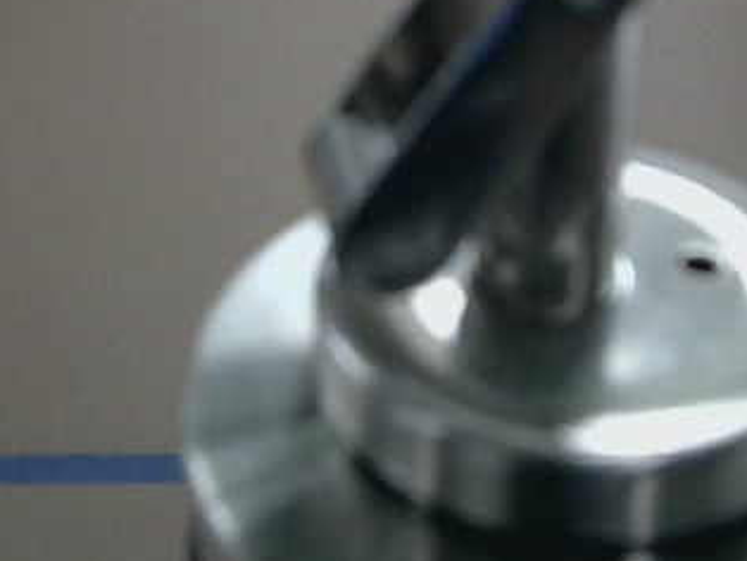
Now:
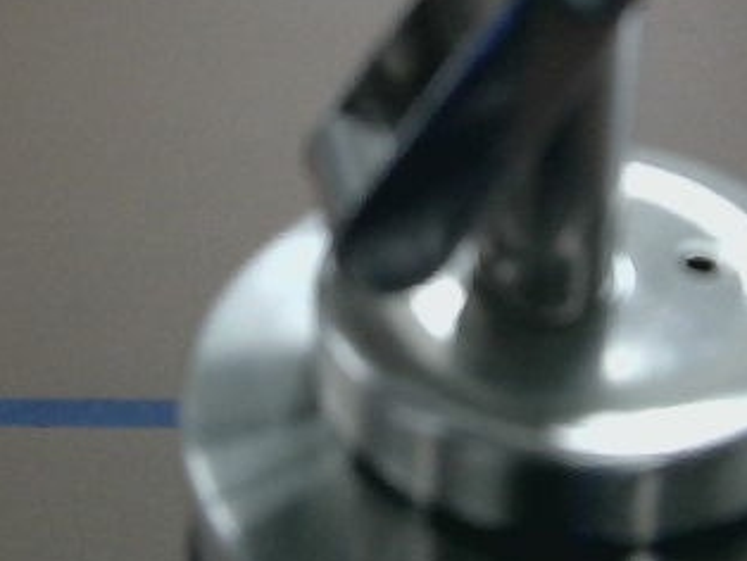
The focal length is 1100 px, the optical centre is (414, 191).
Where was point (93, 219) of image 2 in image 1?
[77, 265]
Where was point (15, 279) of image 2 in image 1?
out of view
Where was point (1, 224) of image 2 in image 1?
out of view
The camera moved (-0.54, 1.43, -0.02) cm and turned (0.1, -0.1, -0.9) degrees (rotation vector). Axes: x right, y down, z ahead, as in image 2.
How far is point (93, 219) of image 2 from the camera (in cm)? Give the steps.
Match in image 1: (77, 265)
Lens distortion: small
With the camera's turn undone = (77, 265) rotated by (-0.1, 0.1, 0.9) degrees = (78, 262)
Parallax in y = 262 - 219 = 43 px
Pixels from centre = 262 - 191 = 71 px
Depth = (focal length × move down - pixels from centre × move ahead) / parallax = (1100 × 1.43 - 71 × (-0.02)) / 43 = (1573 - (-1.42)) / 43 = 1574.42 / 43 = 36.6 cm
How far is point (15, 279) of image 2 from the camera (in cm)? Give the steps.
Match in image 1: out of view, so can't triangulate
Estimated depth ≈ 34.0 cm
